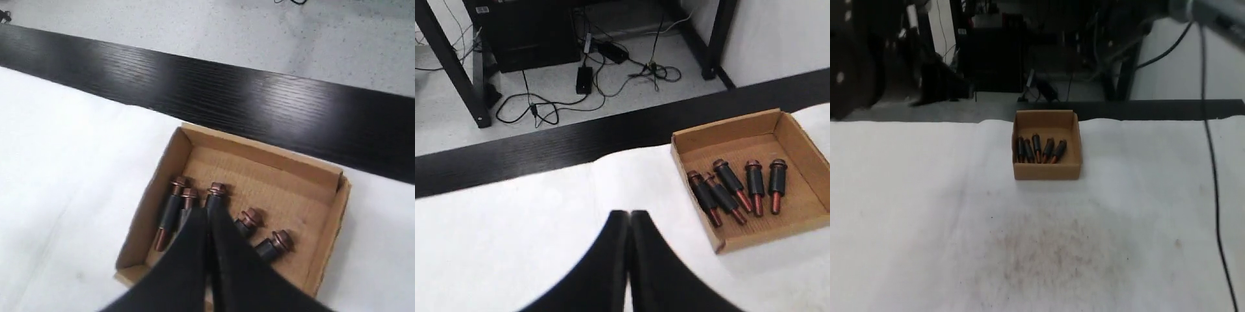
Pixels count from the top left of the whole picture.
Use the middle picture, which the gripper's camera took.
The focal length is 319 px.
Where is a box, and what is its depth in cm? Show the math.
Position in the image: (726, 140)
Edge pixels: (739, 117), (772, 240)
Span in the image = sqrt((772 - 739)^2 + (240 - 117)^2) = 127 px
Physical span ≈ 16.2 cm
Depth = focal length * physical span / span in the image = 319 * 16.2 / 127 = 40.7 cm
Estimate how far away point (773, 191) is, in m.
0.381
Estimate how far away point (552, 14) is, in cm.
150.1
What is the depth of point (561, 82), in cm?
165.2
